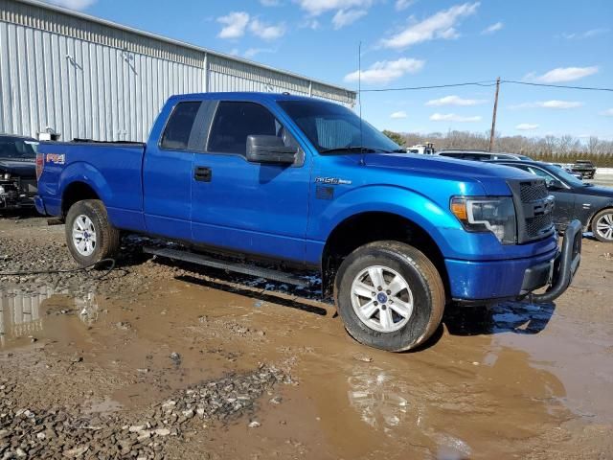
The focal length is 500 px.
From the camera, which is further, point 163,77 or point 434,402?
point 163,77

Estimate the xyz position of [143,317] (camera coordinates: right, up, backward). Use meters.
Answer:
(-1.51, -0.81, -4.64)

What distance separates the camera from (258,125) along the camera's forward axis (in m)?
4.75

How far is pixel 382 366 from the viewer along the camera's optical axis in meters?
3.70

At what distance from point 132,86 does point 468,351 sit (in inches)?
714

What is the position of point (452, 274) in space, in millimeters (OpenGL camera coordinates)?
(1064, -324, -3650)

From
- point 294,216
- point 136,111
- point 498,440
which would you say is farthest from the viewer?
point 136,111

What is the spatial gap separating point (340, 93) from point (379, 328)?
97.0ft

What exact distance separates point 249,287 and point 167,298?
0.95m

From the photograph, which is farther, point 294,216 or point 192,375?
point 294,216

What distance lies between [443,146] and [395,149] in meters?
65.1

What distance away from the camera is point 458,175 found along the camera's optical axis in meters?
3.66

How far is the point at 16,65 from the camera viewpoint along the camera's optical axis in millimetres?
15227

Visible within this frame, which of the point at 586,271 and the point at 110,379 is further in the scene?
the point at 586,271

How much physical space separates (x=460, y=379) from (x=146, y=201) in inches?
143

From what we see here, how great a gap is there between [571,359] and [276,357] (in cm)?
233

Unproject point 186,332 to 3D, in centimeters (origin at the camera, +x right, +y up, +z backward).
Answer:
(-103, -88, -430)

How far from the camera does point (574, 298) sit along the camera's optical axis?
18.9ft

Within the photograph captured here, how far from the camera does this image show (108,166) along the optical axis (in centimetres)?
569

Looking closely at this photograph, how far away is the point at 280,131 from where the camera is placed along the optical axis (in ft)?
14.9

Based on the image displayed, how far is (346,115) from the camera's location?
16.9ft

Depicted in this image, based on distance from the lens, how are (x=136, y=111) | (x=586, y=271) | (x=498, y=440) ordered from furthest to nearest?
(x=136, y=111) > (x=586, y=271) > (x=498, y=440)

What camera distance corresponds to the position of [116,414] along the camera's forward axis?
9.42 ft
